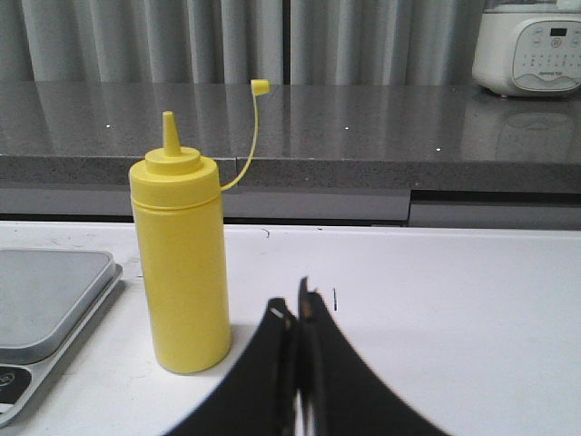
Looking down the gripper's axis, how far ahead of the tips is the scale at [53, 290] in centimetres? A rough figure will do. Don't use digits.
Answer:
twenty-five centimetres
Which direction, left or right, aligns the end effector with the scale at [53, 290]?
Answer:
left
